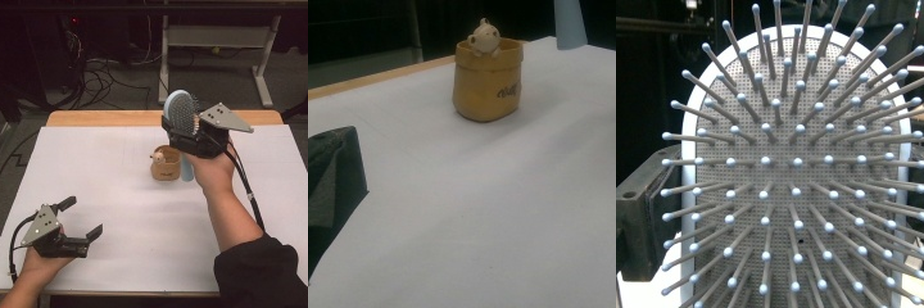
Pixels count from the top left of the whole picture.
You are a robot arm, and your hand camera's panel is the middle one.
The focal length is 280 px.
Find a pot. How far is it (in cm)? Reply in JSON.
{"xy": [486, 80], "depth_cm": 42.5}
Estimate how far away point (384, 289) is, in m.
0.217
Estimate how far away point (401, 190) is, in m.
0.306
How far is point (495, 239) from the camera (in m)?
0.254
